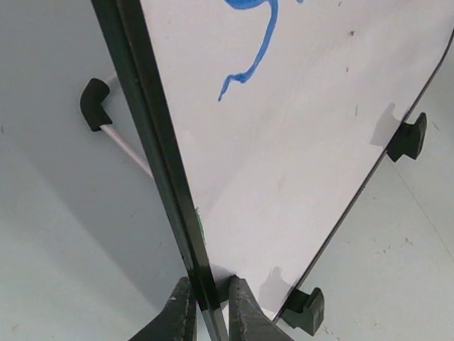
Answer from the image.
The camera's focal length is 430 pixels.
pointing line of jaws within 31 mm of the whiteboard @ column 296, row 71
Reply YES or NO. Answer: NO
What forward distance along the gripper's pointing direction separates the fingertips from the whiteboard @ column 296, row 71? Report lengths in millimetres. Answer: 40 mm
